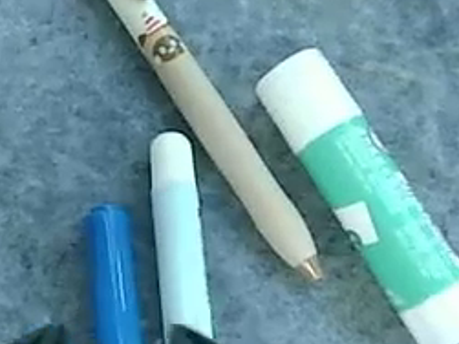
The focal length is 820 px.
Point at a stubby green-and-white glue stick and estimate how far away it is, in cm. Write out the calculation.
Pixel: (375, 204)
Edges: (341, 223), (406, 180)
Size in the image = √((406 − 341)² + (223 − 180)²) = 78 px
Real size ≈ 1.9 cm
Depth = focal length × real size / size in the image = 820 × 1.9 / 78 = 20.0 cm
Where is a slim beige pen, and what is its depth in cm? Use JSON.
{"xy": [170, 63], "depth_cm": 21.7}
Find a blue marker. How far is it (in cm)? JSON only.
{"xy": [112, 286], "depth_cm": 20.2}
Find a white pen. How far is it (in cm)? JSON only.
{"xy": [180, 222], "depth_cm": 20.6}
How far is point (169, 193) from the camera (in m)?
0.208
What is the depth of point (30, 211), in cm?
21.4
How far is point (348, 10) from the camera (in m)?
0.232
